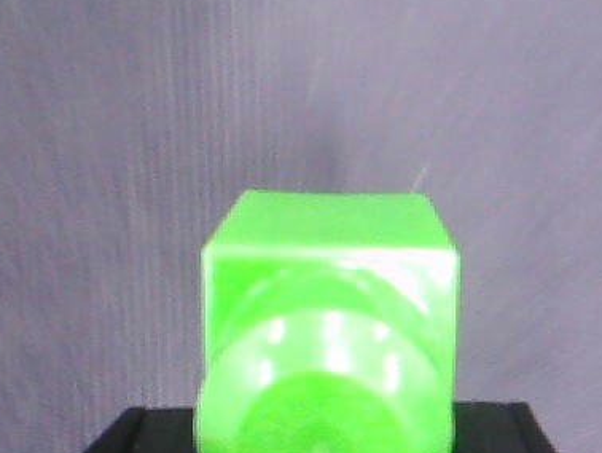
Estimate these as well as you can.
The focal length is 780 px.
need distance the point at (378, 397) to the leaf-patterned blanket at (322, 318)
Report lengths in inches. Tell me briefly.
I'd need a view that shows the leaf-patterned blanket, and this one doesn't.
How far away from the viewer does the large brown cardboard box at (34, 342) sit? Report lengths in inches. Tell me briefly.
There isn't a large brown cardboard box in this view.
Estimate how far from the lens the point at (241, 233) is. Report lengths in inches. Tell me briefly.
The camera sees the point at (241, 233) at a depth of 4.0 inches.
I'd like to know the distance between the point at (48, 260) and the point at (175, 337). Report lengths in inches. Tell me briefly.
The distance separating the point at (48, 260) and the point at (175, 337) is roughly 1.4 inches.
